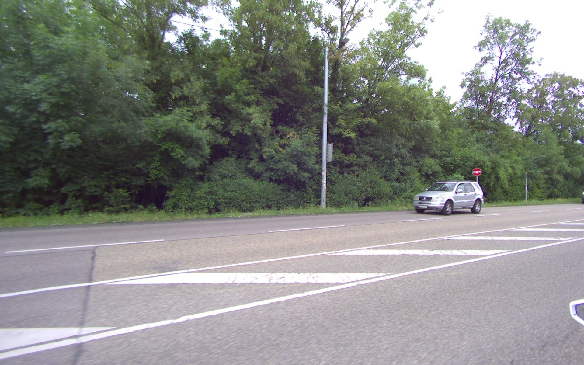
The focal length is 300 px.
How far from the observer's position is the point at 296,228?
944cm

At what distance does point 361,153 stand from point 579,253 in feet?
40.7

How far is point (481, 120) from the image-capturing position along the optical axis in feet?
103

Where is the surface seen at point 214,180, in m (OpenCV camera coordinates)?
(-3.44, -0.18, 12.91)

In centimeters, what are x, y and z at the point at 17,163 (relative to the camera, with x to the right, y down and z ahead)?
(-934, -68, 1011)

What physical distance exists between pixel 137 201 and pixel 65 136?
19.2 feet

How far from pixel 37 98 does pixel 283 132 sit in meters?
10.3

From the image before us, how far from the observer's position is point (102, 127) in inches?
391

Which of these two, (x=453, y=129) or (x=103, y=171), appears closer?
(x=103, y=171)

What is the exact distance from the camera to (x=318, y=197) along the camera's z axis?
54.3 feet

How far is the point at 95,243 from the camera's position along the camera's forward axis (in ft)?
23.8

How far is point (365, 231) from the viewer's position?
888 cm

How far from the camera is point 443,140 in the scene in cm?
2351

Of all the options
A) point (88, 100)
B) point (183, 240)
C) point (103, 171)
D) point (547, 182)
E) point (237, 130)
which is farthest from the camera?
point (547, 182)

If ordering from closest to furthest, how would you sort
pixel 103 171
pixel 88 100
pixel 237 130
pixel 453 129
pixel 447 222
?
pixel 88 100 < pixel 447 222 < pixel 103 171 < pixel 237 130 < pixel 453 129

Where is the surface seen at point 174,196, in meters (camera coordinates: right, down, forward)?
(-5.02, 0.49, 12.50)

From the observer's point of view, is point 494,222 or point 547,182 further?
point 547,182

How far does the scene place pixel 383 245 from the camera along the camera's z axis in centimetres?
726

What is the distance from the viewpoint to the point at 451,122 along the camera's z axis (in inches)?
1131

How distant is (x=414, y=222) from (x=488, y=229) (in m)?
2.27

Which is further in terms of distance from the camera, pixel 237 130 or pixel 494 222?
pixel 237 130

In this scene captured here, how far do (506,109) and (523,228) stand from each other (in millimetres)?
23815

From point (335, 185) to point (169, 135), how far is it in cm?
920
